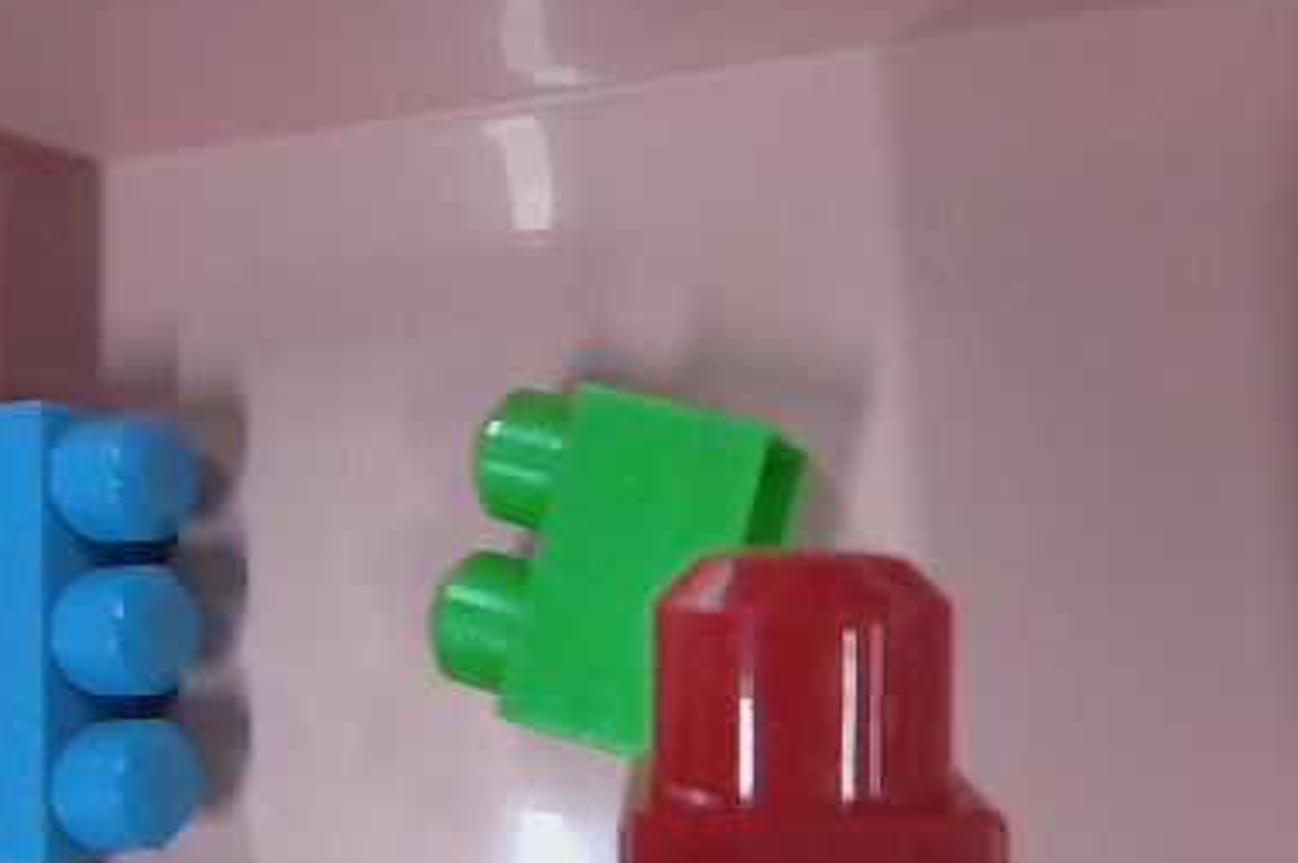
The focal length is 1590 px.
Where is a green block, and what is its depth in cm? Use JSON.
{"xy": [628, 484], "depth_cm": 28.4}
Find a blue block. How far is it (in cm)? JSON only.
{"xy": [49, 631], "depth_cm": 32.4}
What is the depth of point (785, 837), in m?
0.128
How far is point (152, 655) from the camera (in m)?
0.326
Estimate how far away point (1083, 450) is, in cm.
29.3
